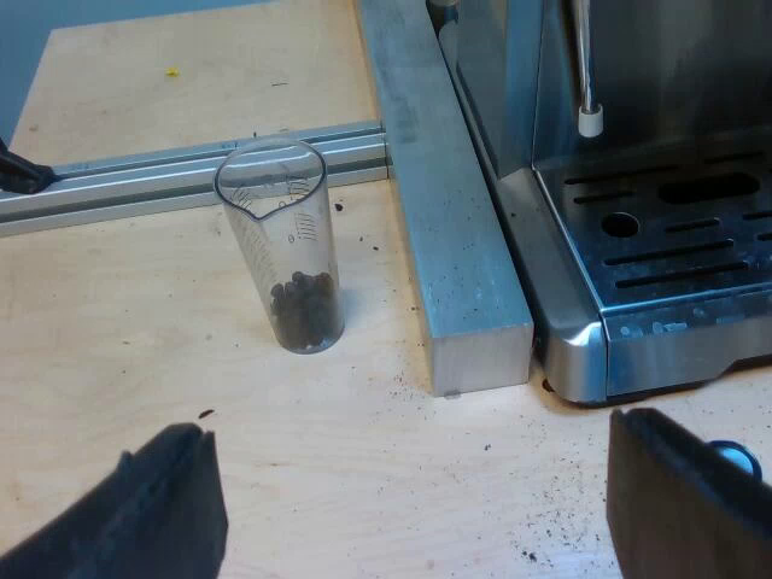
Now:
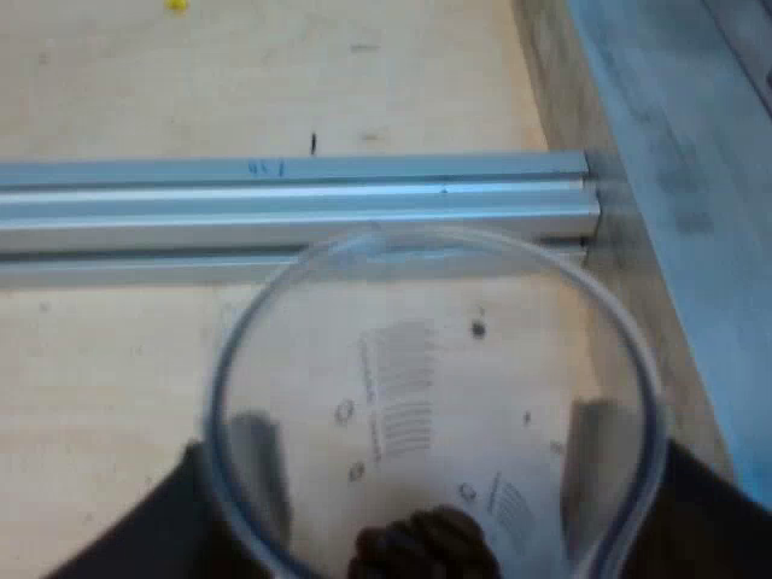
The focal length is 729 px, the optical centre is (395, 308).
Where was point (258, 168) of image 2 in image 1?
[225, 146]
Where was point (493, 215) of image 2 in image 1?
[336, 152]
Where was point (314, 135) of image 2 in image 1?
[254, 132]
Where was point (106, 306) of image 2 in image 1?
[161, 220]
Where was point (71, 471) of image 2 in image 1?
[158, 281]
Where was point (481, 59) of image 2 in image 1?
[344, 82]
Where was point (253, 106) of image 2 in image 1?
[221, 122]
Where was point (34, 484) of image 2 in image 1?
[143, 287]
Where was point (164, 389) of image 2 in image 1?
[194, 248]
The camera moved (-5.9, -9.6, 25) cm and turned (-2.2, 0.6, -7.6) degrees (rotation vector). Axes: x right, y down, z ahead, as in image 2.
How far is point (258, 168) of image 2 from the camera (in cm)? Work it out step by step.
Match in image 1: (225, 146)
Lens distortion: small
Without the rotation = (225, 146) rotated by (2.2, -0.6, 7.6) degrees = (240, 94)
Shift in y = 94 − 168 = -74 px
Pixels from centre = 94 − 308 = -214 px
Depth = (focal length × move down − pixels from centre × move ahead) ÷ shift = (729 × (-9.6) − (-214) × 25) ÷ (-74) = (-6998.4 − (-5350)) ÷ (-74) = -1648.4 ÷ (-74) = 22.3 cm
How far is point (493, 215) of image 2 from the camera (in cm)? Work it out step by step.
Match in image 1: (336, 152)
Lens distortion: small
Without the rotation = (336, 152) rotated by (2.2, -0.6, 7.6) degrees = (351, 115)
Shift in x = 351 − 493 = -142 px
Pixels from centre = 351 − 395 = -44 px
Depth = (focal length × move right − pixels from centre × move ahead) ÷ shift = (729 × (-5.9) − (-44) × 25) ÷ (-142) = (-4301.1 − (-1100)) ÷ (-142) = -3201.1 ÷ (-142) = 22.5 cm
